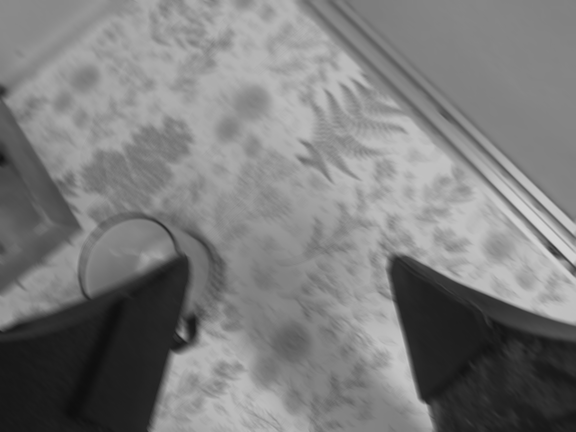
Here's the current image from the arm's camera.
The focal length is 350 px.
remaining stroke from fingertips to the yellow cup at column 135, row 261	11 cm
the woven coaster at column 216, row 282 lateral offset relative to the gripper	left by 8 cm
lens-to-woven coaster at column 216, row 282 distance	36 cm
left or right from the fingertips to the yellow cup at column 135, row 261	left
